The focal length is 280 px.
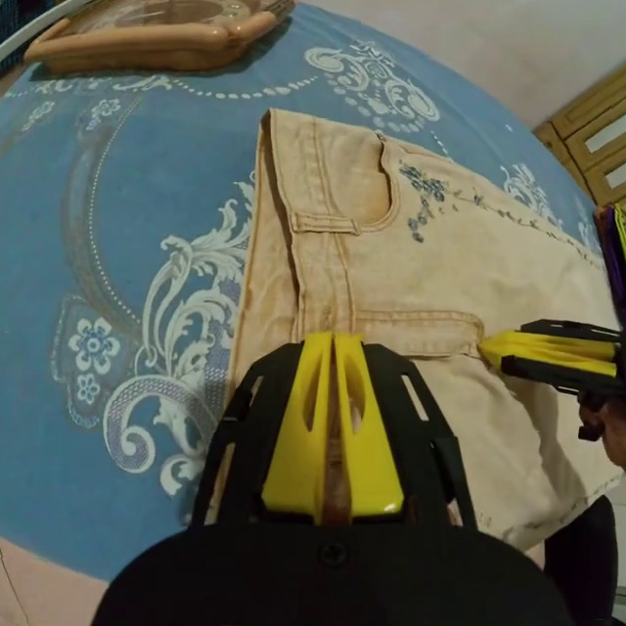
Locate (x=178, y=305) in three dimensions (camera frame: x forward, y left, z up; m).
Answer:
(0.207, 0.107, 0.008)

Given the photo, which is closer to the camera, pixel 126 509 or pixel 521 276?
pixel 126 509

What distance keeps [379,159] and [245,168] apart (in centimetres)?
15.4

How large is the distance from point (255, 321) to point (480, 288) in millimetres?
266

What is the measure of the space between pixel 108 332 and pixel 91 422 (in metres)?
0.07

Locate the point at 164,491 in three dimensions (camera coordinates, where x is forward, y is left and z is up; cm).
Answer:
(16.1, 11.5, -12.8)

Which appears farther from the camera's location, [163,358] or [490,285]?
[490,285]

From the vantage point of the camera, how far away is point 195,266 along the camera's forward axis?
220 mm

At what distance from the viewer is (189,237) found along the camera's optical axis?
22.5 cm

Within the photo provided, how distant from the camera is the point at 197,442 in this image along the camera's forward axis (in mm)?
180

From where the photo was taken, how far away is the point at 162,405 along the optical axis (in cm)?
18.2

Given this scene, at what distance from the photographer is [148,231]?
0.708 ft

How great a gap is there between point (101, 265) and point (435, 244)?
1.103 feet

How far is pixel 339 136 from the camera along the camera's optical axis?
277 millimetres

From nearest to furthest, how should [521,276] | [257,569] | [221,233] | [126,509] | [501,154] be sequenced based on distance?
[257,569]
[126,509]
[221,233]
[521,276]
[501,154]

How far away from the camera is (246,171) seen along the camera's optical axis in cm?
26.2

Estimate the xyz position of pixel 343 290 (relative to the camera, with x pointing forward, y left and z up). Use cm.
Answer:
(23.9, -2.7, 1.9)

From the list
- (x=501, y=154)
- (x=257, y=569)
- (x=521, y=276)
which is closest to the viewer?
(x=257, y=569)

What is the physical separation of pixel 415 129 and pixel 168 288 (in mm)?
431

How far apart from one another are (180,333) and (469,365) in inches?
10.91

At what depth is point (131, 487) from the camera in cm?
15.5

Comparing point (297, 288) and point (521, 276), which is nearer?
point (297, 288)

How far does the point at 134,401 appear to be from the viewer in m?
0.17
